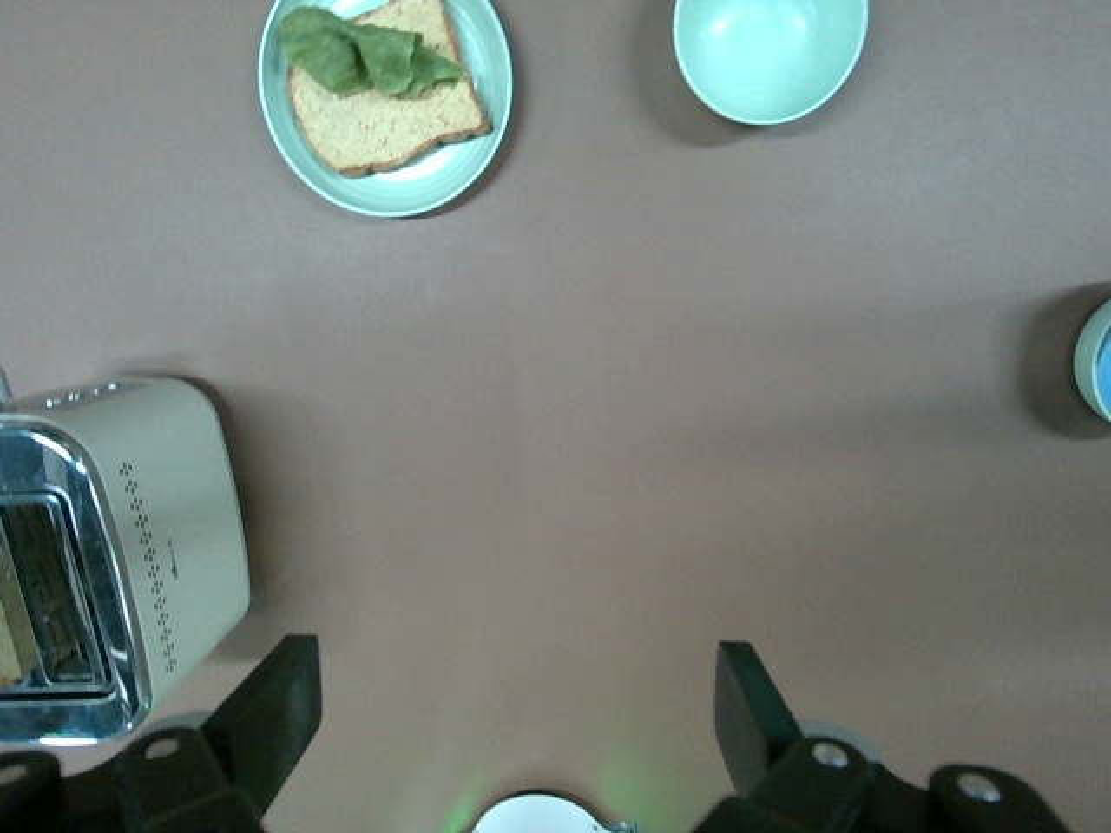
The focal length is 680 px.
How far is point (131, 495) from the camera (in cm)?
47.6
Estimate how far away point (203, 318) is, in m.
0.594
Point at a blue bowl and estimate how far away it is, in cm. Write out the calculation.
Pixel: (761, 61)
Endpoints: (679, 62), (854, 62)
Span in the image = 854 - 679 = 175 px
True span ≈ 12.5 cm
Depth = focal length * true span / span in the image = 680 * 12.5 / 175 = 48.6 cm
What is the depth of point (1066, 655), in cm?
63.8
